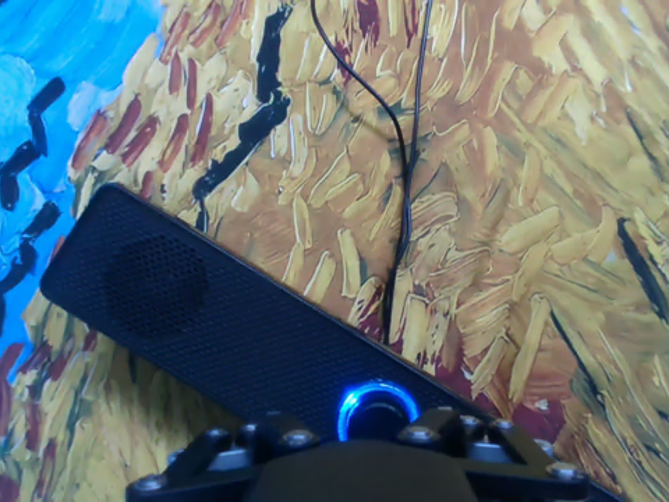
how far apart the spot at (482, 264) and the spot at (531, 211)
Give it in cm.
About 3.8cm.
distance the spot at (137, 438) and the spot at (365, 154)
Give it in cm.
About 17.9cm.
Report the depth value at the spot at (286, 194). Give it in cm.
About 31.9cm.
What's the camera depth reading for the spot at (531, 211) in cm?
About 32.2cm.
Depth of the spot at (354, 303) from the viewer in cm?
About 31.7cm.
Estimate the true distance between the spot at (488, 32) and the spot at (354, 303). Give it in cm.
About 15.7cm.
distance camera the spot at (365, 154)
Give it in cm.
About 32.1cm.
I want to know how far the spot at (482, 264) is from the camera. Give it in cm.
About 32.0cm.
